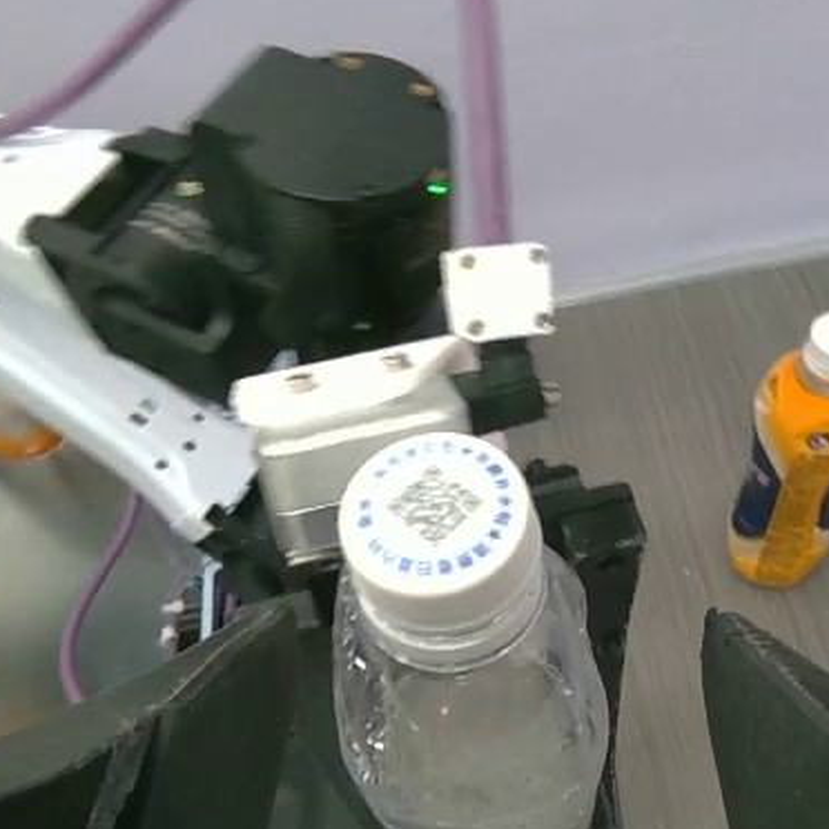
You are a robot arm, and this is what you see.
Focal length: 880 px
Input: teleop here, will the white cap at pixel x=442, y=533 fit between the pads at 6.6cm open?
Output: Yes
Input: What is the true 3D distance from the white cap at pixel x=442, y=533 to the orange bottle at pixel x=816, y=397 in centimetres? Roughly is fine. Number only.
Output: 35
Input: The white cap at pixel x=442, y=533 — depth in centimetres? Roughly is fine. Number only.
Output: 12
